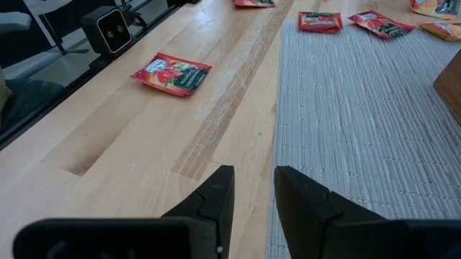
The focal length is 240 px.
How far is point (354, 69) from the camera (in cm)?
28.8
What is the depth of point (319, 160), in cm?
20.3
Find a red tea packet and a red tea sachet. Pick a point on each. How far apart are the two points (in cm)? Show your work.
Red tea packet: at (387, 29), depth: about 33.9 cm
Red tea sachet: at (324, 22), depth: about 35.2 cm
Difference in the image plane: about 8.9 cm
Depth difference = 35.2 - 33.9 = 1.3 cm
Total distance = sqrt(difference in the image plane^2 + depth difference^2) = sqrt(8.9^2 + 1.3^2) = 9.0 cm
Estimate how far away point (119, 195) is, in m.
0.19
